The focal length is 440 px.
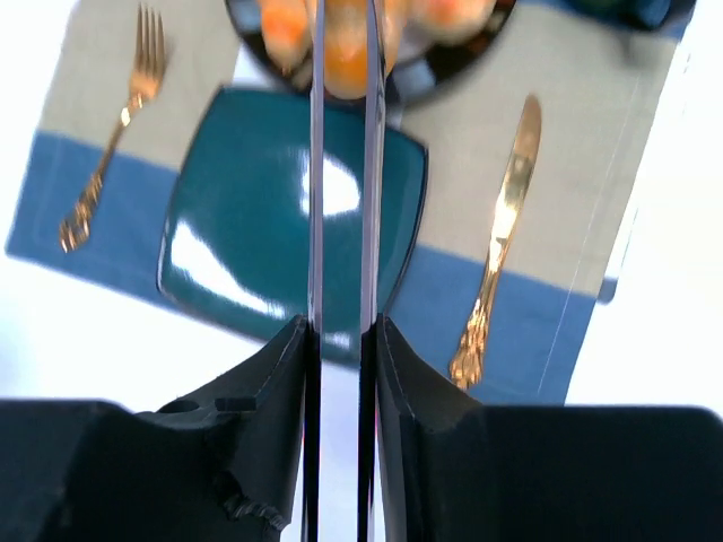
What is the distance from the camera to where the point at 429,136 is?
1.113 ft

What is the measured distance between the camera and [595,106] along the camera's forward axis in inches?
12.87

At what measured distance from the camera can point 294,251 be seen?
336 millimetres

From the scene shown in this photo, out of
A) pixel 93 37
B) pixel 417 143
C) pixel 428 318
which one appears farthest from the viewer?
pixel 93 37

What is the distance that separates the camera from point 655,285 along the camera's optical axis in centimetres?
32.4

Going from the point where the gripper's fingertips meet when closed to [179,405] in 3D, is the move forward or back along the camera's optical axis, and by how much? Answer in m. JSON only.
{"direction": "back", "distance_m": 0.073}

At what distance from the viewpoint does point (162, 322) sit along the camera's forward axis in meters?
0.364

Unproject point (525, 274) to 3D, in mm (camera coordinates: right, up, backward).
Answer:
(124, 2, -334)

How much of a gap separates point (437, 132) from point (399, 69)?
0.178 ft

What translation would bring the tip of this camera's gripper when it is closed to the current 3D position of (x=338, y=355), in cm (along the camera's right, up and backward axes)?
(-1.2, -4.2, -18.8)

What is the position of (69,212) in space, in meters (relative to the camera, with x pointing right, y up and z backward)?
(-0.247, 0.055, -0.370)

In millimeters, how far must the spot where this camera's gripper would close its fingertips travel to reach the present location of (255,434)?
78

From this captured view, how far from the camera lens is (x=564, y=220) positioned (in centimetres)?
33.0

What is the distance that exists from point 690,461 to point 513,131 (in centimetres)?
33.9

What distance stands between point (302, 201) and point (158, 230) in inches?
4.98

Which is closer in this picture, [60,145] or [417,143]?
[417,143]

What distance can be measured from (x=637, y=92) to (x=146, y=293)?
41.3cm

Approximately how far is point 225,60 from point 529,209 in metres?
0.266

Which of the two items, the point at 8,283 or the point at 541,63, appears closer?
the point at 541,63

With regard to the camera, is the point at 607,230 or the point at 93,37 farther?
the point at 93,37

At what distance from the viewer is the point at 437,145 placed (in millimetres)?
339

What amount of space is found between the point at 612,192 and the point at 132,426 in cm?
36.2

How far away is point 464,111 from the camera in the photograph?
1.104ft

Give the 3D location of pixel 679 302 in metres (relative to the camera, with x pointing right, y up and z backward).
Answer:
(0.234, -0.018, -0.323)

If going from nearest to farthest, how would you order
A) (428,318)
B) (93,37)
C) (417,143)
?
(417,143) → (428,318) → (93,37)

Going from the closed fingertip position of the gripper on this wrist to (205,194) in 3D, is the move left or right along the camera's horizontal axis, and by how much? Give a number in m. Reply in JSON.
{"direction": "left", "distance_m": 0.115}

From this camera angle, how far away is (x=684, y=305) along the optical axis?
323mm
